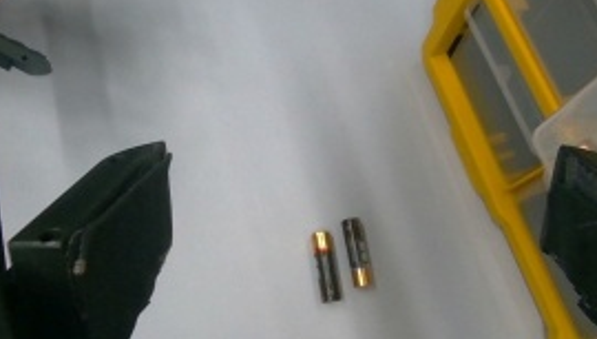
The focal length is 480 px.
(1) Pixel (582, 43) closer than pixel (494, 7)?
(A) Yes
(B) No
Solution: A
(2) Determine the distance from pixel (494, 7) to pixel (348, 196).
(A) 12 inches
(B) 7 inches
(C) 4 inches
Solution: B
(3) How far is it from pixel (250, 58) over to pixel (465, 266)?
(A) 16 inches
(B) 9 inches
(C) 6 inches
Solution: B
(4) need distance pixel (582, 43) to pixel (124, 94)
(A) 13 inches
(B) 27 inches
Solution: A
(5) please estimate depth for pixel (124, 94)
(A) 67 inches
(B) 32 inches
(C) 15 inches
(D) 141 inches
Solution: C
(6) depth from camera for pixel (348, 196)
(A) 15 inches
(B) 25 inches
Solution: A
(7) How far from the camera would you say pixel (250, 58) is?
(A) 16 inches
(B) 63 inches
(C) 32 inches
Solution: A
